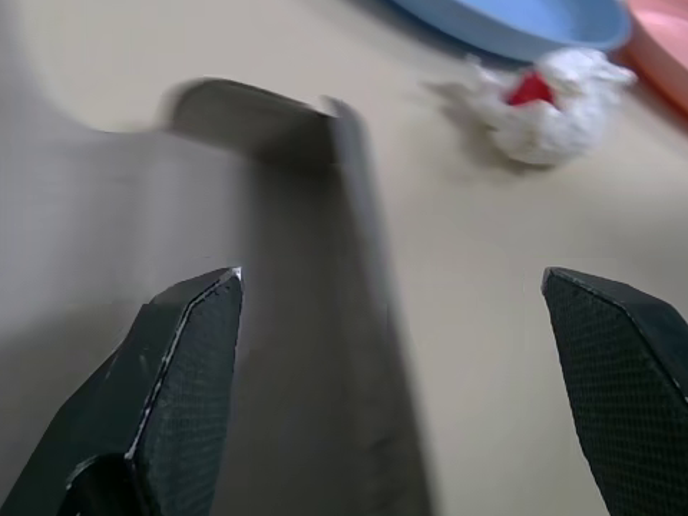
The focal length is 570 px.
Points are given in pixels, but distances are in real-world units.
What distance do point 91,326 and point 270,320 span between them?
40mm

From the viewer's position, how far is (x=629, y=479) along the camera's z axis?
2.94 inches

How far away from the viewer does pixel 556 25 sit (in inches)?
13.12

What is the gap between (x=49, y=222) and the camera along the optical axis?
134mm

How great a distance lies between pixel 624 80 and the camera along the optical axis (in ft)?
0.767

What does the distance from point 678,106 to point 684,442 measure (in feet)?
1.118

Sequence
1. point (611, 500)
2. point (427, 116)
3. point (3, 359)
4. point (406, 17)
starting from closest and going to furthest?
point (611, 500), point (3, 359), point (427, 116), point (406, 17)

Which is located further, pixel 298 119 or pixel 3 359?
pixel 298 119

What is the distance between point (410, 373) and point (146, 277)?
6.7 cm

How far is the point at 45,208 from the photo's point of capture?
0.135 meters

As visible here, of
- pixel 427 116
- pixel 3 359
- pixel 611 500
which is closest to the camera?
pixel 611 500

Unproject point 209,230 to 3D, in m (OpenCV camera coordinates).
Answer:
(-0.035, -0.007, 0.151)

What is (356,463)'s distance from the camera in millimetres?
122

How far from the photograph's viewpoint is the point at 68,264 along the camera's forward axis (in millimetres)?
129

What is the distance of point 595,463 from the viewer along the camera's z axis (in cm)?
8.5

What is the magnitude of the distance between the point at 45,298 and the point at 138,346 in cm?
6.3

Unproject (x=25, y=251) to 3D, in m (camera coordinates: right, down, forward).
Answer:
(-0.071, -0.001, 0.126)

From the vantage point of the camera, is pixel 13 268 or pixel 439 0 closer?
pixel 13 268

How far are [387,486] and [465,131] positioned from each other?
0.521ft

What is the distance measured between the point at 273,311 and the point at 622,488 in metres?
0.086

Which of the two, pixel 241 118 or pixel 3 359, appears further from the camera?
pixel 241 118

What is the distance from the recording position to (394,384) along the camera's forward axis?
136mm

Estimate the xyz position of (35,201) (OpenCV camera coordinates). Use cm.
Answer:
(-7.4, -1.4, 13.6)
